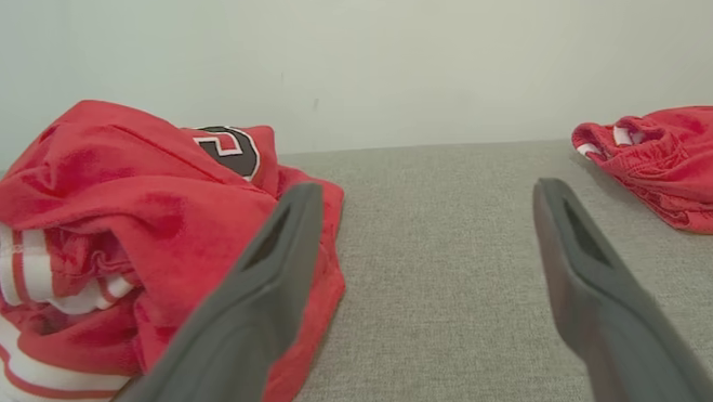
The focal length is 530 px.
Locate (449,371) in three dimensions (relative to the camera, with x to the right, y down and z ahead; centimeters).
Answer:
(4.4, 8.0, 24.6)

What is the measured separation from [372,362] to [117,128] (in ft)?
0.540

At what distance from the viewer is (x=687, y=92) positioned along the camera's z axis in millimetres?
581

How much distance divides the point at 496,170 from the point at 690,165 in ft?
0.490

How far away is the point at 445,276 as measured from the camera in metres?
0.302

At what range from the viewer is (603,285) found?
0.077 m

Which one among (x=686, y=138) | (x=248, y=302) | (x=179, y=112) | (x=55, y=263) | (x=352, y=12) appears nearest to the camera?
(x=248, y=302)

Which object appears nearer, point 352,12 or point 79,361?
point 79,361

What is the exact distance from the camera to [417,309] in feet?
0.929

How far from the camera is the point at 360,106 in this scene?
0.650m

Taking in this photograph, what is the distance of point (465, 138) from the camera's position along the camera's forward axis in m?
0.650

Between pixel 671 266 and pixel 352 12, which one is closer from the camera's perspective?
pixel 671 266

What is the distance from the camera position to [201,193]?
0.809ft

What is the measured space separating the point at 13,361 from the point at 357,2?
48.3 cm

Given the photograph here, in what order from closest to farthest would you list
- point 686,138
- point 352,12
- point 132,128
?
point 132,128 < point 686,138 < point 352,12

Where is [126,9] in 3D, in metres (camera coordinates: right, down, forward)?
(-0.261, -0.221, 0.641)

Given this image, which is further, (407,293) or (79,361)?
(407,293)

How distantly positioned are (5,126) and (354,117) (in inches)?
17.40

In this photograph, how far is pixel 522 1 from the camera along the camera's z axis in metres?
0.569

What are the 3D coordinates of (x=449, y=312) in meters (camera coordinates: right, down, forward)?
(0.050, 0.059, 0.277)

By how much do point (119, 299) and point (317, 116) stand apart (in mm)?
439

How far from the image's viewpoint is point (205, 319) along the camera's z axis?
3.31 inches

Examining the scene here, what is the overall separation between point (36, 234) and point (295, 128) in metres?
0.449
